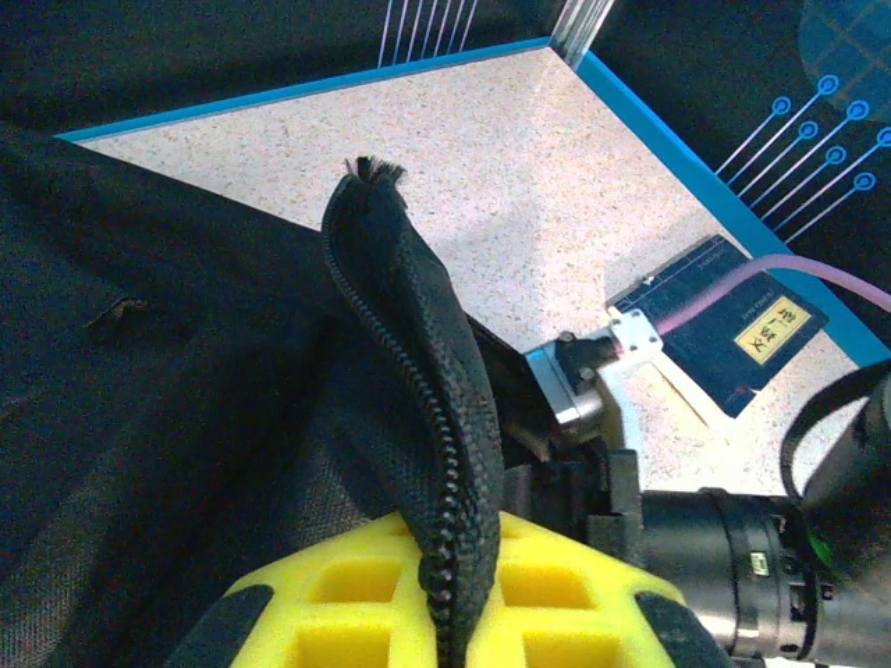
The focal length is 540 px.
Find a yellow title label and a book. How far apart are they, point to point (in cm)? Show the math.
Yellow title label: at (784, 316), depth ≈ 49.7 cm
Book: at (719, 358), depth ≈ 45.2 cm
Offset in the image plane ≈ 9.2 cm
Depth offset = 49.7 − 45.2 = 4.5 cm
Total distance = √(offset in the image plane² + depth offset²) = √(9.2² + 4.5²) = 10.2 cm
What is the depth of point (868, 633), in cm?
17.0
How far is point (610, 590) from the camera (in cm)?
6.3
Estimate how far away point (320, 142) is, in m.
0.467
